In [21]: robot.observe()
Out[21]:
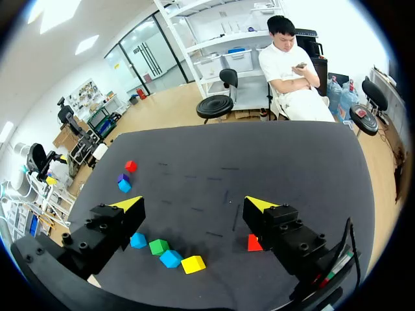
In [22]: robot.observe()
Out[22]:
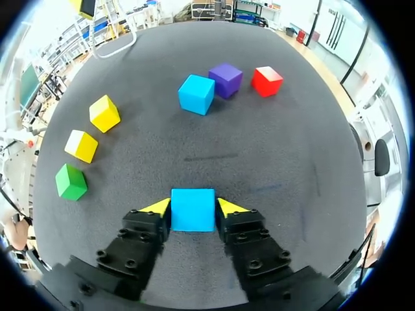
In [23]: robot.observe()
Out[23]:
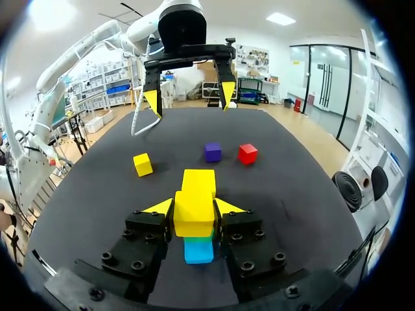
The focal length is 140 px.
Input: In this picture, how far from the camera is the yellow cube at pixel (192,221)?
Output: About 3.3 inches
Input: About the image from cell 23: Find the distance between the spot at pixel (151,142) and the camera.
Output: About 14.1 inches
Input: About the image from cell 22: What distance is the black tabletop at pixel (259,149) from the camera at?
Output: About 5.2 inches
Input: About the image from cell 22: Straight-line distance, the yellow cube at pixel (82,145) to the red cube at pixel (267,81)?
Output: About 9.2 inches
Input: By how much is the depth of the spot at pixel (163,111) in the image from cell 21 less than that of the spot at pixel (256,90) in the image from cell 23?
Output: 36.3 inches
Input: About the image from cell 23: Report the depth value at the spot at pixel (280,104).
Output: About 152.9 inches
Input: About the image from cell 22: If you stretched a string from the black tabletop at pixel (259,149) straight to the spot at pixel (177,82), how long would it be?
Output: About 5.6 inches
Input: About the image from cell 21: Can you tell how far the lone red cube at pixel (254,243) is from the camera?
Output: About 7.4 inches
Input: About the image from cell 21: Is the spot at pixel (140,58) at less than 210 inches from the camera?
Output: Yes
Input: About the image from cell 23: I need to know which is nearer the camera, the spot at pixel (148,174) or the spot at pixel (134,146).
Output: The spot at pixel (148,174)
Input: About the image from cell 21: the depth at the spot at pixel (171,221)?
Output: About 11.3 inches
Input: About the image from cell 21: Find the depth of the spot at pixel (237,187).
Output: About 11.3 inches
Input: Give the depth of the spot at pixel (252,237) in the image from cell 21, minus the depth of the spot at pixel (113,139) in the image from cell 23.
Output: -7.1 inches
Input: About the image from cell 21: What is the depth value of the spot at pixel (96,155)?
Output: About 82.6 inches
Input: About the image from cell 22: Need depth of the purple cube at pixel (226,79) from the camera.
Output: About 5.3 inches
